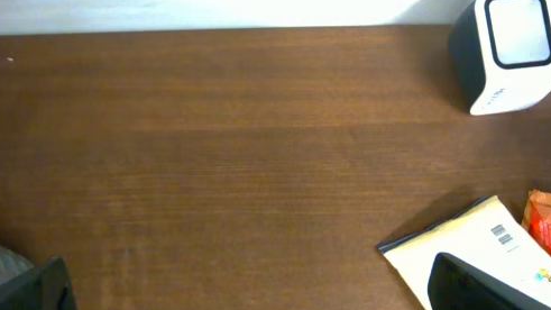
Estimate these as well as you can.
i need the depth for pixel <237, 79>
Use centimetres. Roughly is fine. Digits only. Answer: 45
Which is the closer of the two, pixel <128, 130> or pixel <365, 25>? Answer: pixel <128, 130>
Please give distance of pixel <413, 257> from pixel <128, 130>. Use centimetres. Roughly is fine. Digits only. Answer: 34
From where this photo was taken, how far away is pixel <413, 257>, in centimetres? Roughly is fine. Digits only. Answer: 37
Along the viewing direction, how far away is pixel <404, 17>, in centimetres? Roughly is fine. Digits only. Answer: 49
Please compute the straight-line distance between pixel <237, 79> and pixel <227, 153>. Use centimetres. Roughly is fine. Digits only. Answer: 10
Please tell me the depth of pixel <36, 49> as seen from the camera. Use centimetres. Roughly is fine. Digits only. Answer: 45
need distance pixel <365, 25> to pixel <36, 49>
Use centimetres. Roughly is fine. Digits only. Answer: 44
